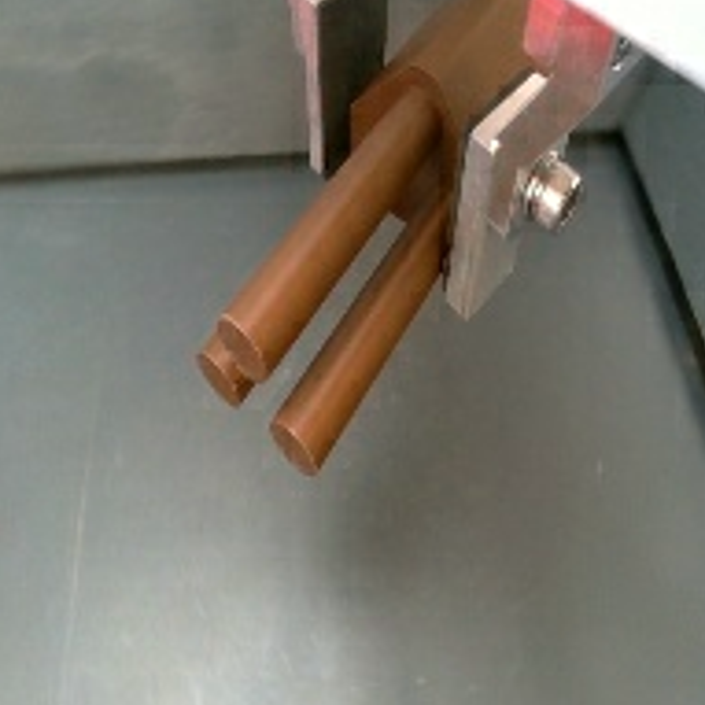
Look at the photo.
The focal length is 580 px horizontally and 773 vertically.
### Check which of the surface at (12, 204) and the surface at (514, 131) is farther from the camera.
The surface at (12, 204)

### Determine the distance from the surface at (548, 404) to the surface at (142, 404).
About 163 mm

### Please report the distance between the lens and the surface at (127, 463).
About 222 mm

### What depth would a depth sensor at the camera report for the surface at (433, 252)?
About 136 mm

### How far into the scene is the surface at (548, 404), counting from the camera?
About 232 mm

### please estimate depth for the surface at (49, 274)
About 258 mm

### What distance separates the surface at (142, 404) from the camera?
About 232 mm

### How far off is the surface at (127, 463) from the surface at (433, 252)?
About 144 mm

